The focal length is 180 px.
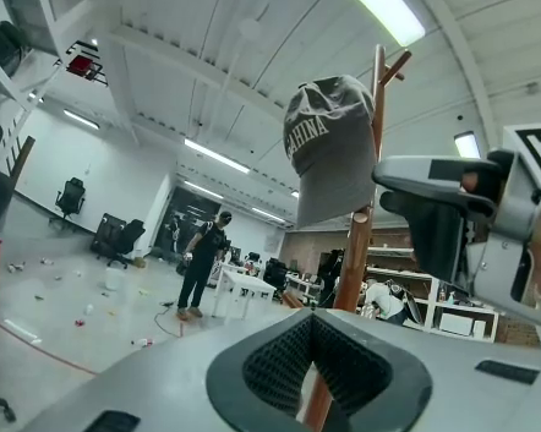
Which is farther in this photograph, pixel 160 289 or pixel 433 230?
pixel 160 289

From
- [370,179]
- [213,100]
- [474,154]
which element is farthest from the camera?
[213,100]

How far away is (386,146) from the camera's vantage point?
6.363ft

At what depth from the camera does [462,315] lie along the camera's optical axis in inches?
60.15

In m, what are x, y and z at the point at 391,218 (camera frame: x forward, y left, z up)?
(3.368, -2.533, -0.041)

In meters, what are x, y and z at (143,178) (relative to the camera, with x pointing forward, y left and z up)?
(3.992, 2.941, 0.866)

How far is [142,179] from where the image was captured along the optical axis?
3.99m

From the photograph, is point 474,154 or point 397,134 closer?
point 474,154

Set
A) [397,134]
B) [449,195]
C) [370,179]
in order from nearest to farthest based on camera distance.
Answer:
[449,195], [370,179], [397,134]

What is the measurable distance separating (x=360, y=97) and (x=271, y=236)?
5.05 metres

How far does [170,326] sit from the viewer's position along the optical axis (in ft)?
6.24

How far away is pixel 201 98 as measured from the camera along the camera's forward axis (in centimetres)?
232.4

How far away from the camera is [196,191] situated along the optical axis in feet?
17.89

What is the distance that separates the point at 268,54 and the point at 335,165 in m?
1.95

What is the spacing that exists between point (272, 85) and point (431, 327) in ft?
12.35

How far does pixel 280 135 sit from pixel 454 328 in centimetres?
365.6

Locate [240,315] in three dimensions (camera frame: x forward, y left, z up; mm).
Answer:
(2900, 546, -1642)

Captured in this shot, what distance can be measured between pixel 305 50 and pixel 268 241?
4.46m

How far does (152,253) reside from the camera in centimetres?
518.3

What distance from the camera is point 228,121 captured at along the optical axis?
8.726 feet

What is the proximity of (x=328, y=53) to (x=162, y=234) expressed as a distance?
5742 mm

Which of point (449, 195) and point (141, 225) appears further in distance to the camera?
point (141, 225)

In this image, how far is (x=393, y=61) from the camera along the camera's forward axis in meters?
1.03
